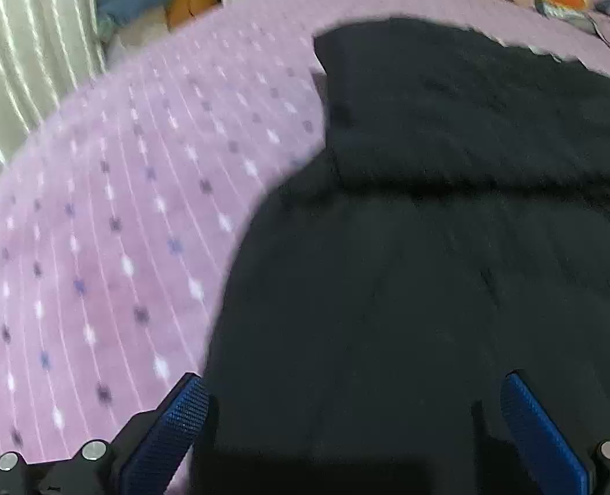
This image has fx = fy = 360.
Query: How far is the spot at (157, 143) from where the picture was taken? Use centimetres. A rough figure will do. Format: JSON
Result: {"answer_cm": 29}
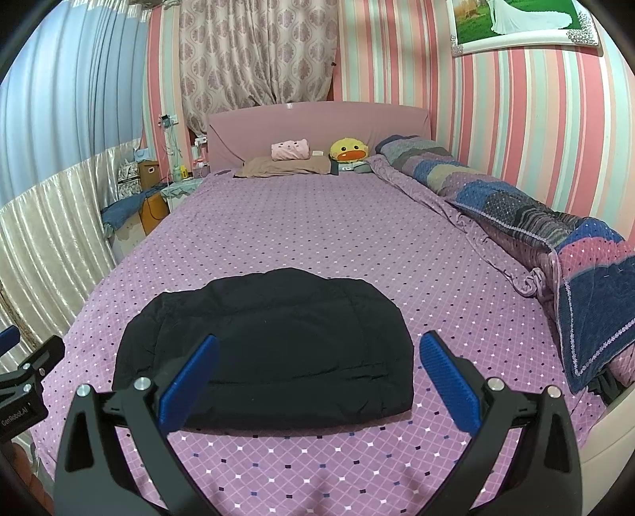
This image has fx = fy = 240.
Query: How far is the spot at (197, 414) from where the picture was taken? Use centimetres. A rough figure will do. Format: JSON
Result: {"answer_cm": 29}
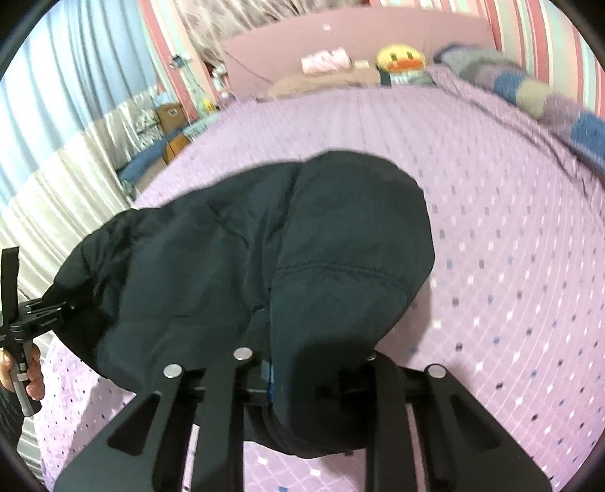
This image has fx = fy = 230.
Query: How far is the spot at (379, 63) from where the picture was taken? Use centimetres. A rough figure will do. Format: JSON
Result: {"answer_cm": 102}
